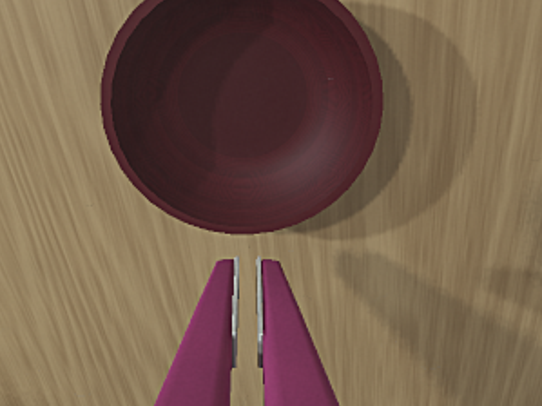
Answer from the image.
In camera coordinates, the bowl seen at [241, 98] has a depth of 16 cm.
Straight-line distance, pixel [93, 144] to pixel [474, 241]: 14 cm.
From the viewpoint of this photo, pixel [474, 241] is 19 cm away.
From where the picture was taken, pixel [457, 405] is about 24 cm away.
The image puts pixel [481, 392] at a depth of 24 cm.
